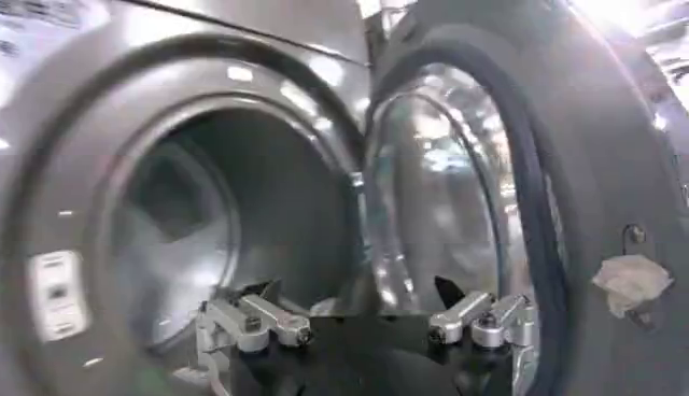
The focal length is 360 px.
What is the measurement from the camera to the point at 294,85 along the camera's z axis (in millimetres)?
596

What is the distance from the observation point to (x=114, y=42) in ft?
1.26

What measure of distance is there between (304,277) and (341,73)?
1.324 feet

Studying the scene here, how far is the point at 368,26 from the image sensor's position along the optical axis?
80.3 cm

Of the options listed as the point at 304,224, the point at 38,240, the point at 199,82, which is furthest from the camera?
the point at 304,224

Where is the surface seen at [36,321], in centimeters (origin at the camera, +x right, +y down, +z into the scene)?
(-29.8, 11.4, 34.0)

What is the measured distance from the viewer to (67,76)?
0.35 meters

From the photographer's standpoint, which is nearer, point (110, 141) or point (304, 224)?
point (110, 141)

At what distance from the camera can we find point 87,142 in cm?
37.3

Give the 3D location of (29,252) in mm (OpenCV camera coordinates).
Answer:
(-302, 48, 337)

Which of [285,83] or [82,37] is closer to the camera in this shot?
[82,37]

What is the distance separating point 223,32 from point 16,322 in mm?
402

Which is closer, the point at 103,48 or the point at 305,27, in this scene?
the point at 103,48

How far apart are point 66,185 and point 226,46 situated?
27.1 centimetres

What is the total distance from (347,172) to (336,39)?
259mm

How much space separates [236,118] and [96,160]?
214 millimetres

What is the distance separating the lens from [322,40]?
2.127 ft

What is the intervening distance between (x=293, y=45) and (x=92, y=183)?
369 millimetres

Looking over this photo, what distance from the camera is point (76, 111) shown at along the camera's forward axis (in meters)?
0.36

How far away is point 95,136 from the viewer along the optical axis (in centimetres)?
37.8

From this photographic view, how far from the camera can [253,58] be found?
536mm

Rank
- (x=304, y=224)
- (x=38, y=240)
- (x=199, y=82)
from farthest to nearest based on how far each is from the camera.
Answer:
1. (x=304, y=224)
2. (x=199, y=82)
3. (x=38, y=240)

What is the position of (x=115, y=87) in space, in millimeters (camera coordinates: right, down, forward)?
(-254, -127, 389)
